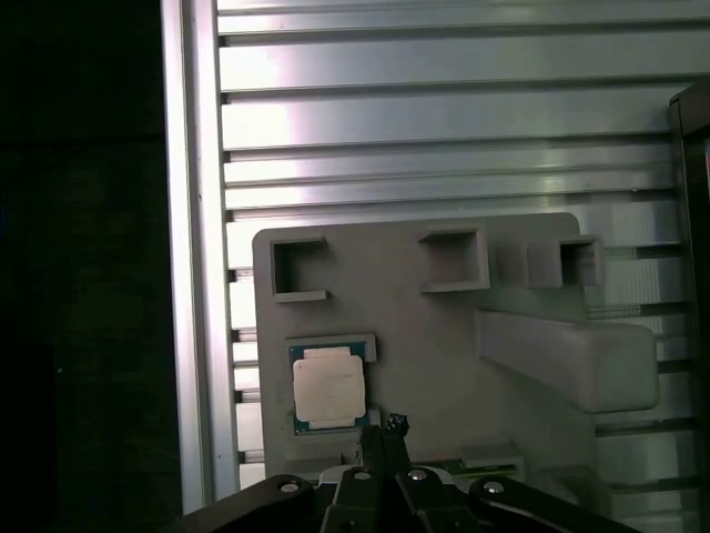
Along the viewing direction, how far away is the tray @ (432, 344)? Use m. About 0.288 meters
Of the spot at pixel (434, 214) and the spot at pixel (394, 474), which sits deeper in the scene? The spot at pixel (434, 214)
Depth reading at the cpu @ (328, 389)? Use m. About 0.270 meters
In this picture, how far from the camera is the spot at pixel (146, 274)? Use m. About 1.115 meters
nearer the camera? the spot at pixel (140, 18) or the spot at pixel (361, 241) The spot at pixel (361, 241)
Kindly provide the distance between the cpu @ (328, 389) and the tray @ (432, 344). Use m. About 0.073 meters
